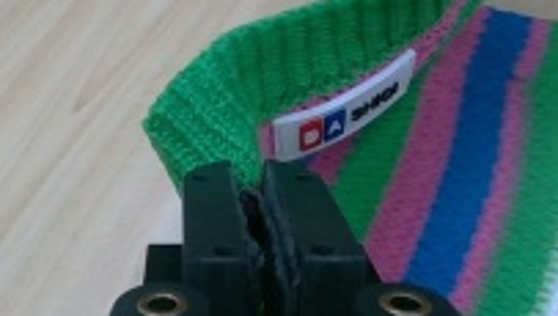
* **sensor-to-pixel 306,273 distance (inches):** 3
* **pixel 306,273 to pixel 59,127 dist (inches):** 7
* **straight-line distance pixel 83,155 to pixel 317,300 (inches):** 7
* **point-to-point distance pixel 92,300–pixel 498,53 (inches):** 6
